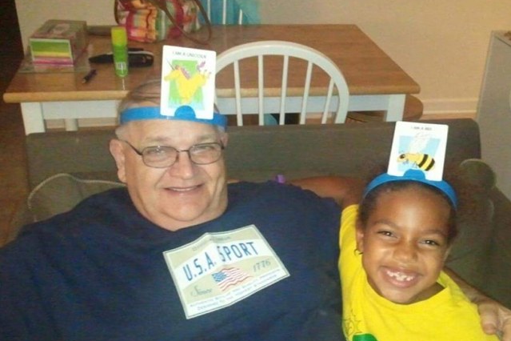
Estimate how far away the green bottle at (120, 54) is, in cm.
206.2
